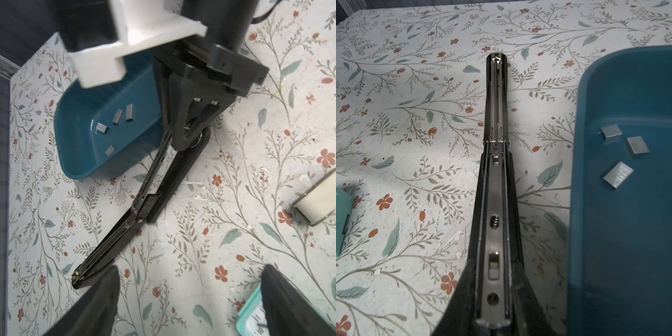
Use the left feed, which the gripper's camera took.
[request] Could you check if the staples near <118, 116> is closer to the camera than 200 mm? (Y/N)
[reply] N
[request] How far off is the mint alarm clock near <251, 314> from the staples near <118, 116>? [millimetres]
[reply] roughly 326 mm
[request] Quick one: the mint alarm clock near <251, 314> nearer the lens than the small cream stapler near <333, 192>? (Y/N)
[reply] N
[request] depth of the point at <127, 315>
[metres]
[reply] roughly 0.27 m
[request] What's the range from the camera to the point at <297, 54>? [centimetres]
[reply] roughly 22 cm
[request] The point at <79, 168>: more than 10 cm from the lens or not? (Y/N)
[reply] Y
